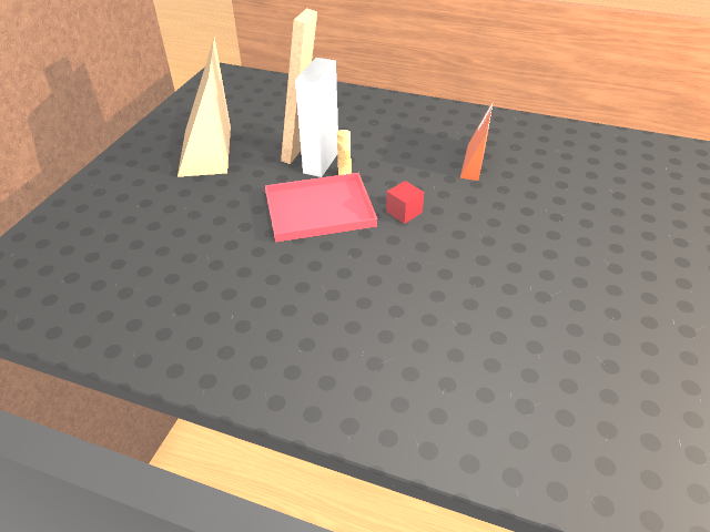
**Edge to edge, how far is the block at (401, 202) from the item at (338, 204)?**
20 mm

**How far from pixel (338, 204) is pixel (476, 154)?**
216 mm

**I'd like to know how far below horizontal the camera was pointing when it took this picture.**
44 deg

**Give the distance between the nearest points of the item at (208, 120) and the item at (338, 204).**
83 mm

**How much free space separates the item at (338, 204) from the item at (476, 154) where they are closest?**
152 mm

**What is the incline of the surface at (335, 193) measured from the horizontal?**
0 deg

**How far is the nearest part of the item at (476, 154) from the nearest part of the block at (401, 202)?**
104 mm

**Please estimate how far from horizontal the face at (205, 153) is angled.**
90 deg

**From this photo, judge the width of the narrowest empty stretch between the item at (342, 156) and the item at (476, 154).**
167 mm

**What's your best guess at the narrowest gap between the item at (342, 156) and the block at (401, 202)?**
96 mm

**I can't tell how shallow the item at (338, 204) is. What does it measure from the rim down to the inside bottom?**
11 mm

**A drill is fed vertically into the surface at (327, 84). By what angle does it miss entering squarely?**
90 deg

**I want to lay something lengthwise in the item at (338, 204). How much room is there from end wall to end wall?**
137 mm

